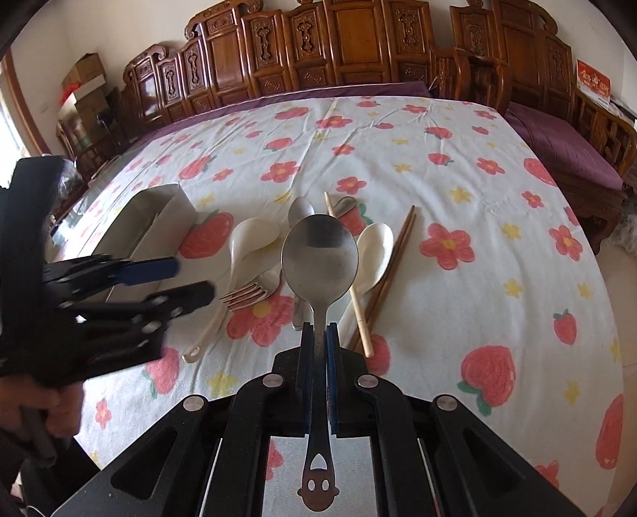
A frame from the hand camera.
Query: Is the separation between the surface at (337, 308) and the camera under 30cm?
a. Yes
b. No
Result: a
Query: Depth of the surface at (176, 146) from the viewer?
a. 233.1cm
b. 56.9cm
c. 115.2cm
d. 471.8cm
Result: b
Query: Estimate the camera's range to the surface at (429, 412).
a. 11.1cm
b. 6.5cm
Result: b
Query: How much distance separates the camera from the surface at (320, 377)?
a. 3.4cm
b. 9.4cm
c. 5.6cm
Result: b
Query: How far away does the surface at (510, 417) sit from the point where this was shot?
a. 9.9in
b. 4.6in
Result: b
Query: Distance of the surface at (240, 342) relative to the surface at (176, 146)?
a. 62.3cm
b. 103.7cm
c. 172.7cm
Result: a
